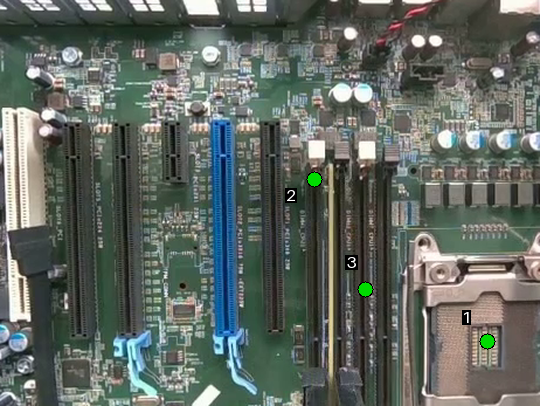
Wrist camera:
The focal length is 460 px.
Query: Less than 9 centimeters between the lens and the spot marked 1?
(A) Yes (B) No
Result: B
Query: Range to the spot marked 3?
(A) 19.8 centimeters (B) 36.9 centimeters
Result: A
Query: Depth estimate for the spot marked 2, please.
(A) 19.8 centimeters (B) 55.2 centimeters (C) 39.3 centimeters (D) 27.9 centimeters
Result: A
